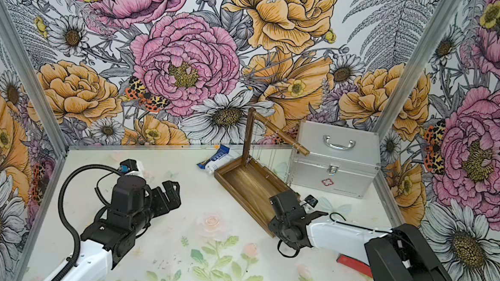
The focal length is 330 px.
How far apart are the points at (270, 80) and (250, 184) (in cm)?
35.4
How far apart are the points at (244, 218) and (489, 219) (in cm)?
61.5
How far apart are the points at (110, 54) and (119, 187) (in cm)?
56.2
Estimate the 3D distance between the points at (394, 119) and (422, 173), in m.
0.237
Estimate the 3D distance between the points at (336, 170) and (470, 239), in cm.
37.1
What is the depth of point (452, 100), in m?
0.879
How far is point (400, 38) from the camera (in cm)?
95.6
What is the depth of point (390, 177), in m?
1.176
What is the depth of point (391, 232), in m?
0.538
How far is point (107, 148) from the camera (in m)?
1.287
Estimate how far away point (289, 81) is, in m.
1.066
